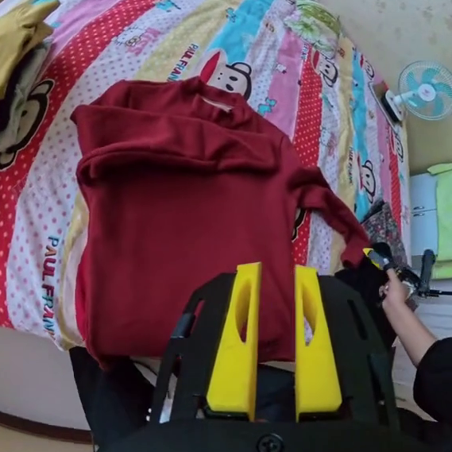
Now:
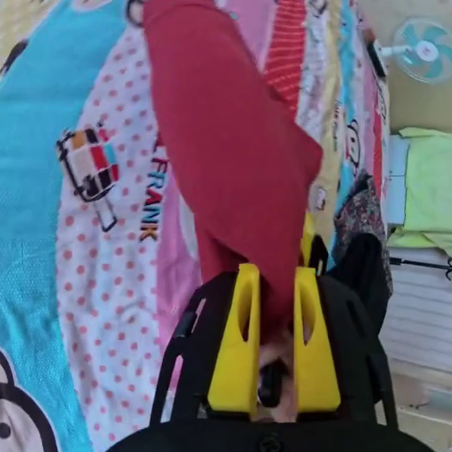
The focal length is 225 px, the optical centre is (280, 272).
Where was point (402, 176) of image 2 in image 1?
[433, 210]
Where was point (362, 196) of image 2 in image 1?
[378, 217]
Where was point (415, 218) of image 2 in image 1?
[448, 248]
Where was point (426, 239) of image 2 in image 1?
out of view
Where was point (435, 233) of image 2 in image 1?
out of view
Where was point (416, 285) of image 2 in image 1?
out of view
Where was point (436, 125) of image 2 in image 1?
out of view
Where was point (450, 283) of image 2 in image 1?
out of view
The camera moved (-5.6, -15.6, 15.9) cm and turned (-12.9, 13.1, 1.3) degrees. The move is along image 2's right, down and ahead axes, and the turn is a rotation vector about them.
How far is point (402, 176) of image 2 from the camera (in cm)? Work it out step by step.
In image 1: (433, 210)
Lens distortion: too large to triangulate
Depth by eye ≈ 139.1 cm
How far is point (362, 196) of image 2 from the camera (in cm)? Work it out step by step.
In image 1: (378, 217)
Lens distortion: too large to triangulate
Depth by eye ≈ 56.1 cm
